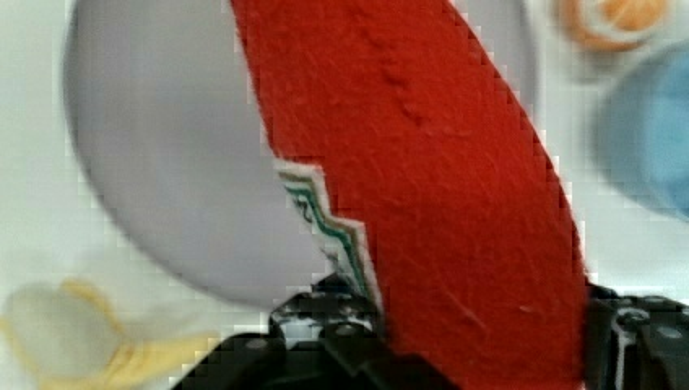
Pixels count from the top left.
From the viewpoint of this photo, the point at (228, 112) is 290 mm away.
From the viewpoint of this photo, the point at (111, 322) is 294 mm away.
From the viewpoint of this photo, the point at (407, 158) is 108 mm away.
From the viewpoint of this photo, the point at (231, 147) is 292 mm away.
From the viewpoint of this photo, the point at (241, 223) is 293 mm away.
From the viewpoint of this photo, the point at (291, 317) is 113 mm away.
